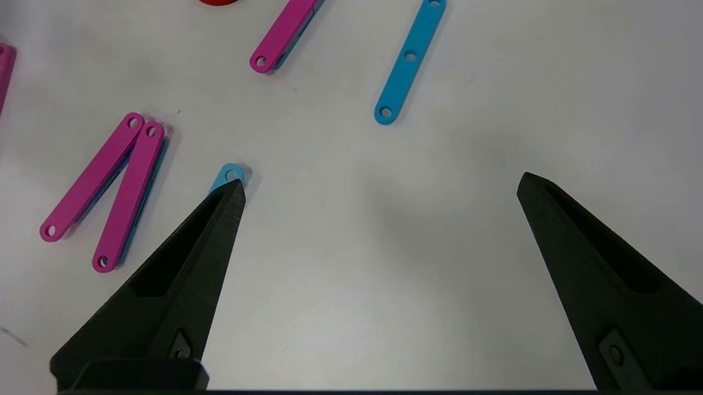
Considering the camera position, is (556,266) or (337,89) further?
(337,89)

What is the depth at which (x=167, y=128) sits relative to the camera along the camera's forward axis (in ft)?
1.006

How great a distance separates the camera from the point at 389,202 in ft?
0.894

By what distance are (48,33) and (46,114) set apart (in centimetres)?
8.3

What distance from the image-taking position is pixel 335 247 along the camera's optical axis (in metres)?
0.272

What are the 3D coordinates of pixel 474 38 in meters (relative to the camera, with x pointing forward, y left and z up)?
(0.285, -0.097, 0.131)

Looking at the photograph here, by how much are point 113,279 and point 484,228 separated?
0.297m

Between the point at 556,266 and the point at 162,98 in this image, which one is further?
the point at 162,98

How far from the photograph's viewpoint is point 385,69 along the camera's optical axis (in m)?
0.290

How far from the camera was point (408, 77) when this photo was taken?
279 mm

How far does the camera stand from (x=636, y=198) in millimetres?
251

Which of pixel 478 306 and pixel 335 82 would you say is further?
pixel 335 82

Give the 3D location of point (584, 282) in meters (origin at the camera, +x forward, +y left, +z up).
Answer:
(0.090, -0.059, -0.021)

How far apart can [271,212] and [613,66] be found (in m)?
0.285

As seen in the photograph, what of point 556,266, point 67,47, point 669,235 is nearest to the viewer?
point 556,266

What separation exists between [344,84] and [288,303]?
0.179 m

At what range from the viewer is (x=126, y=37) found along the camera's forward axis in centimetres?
32.7

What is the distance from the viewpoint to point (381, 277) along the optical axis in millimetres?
264

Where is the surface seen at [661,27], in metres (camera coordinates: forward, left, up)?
(0.268, -0.232, 0.132)

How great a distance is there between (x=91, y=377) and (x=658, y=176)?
32.8cm

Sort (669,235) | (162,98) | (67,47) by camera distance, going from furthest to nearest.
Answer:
(67,47) > (162,98) > (669,235)

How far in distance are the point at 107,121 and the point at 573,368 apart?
1.373ft

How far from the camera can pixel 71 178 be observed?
1.023 feet
